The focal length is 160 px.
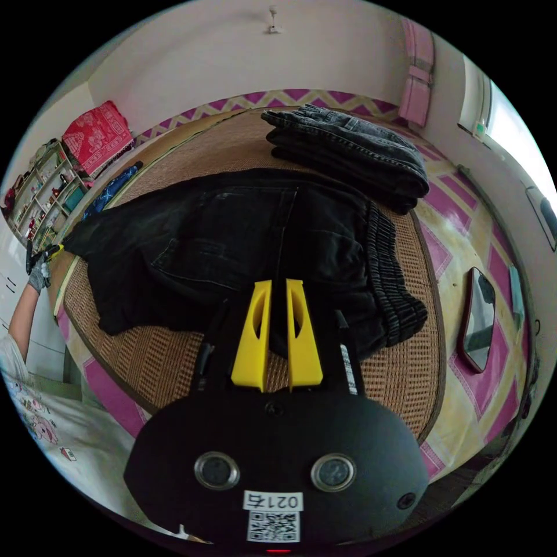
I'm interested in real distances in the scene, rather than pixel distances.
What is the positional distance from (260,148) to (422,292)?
0.633 metres

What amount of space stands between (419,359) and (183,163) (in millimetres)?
890

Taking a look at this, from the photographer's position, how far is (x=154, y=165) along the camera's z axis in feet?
1.884

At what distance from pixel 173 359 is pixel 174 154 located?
3.248 ft

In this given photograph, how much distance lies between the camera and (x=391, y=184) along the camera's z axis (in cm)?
23.5

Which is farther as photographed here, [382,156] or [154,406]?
[382,156]

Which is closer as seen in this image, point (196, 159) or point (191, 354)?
point (191, 354)

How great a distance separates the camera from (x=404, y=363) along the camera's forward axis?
0.536ft

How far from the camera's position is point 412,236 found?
0.246 m

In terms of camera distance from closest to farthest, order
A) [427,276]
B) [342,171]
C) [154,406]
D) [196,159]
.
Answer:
1. [154,406]
2. [427,276]
3. [342,171]
4. [196,159]

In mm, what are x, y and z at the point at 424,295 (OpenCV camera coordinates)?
(216, 16, 195)

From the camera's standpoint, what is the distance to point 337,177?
1.032 ft

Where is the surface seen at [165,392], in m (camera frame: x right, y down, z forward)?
(-0.159, 0.147, 0.164)

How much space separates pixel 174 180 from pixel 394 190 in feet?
2.025

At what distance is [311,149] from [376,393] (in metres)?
0.466

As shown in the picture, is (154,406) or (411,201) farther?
(411,201)

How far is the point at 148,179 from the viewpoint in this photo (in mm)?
484

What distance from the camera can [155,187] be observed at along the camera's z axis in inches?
16.55

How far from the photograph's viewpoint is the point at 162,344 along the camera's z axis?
19.7 cm

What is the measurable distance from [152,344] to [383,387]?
0.322 meters

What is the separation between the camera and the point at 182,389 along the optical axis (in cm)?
16.8

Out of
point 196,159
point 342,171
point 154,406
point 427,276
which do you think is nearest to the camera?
point 154,406

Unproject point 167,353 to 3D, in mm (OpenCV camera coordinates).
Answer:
(-161, 97, 190)
